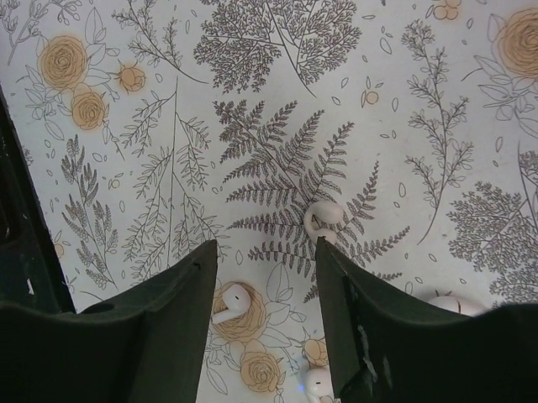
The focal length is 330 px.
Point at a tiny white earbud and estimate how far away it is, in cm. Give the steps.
Pixel: (236, 298)
Edges: (222, 299), (239, 316)
Span in the image = sqrt((239 - 222)**2 + (316 - 299)**2) = 24 px
True span ~ 1.6 cm
Depth = focal length * true span / span in the image = 330 * 1.6 / 24 = 22.0 cm
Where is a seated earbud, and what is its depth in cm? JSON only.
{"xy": [318, 385], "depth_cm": 20.2}
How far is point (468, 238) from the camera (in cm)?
19.1
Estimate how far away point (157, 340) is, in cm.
7.0
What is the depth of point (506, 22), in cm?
18.7
